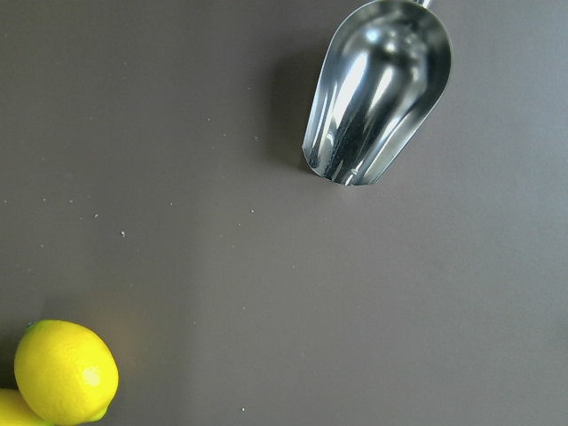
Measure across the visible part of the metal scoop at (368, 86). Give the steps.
Real span ~ 9.3 cm
Edge pixels: (321, 71), (432, 108)
Span in pixels = sqrt((432 - 321)**2 + (108 - 71)**2) = 117 px
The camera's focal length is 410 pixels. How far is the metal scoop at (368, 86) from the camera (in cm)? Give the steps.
Distance = focal length * real span / span in pixels = 410 * 9.3 / 117 = 32.6 cm
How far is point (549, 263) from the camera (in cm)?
37.7
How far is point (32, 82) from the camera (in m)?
0.34
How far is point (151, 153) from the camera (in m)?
0.35
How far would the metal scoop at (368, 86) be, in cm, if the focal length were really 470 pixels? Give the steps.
Distance = focal length * real span / span in pixels = 470 * 9.3 / 117 = 37.4 cm
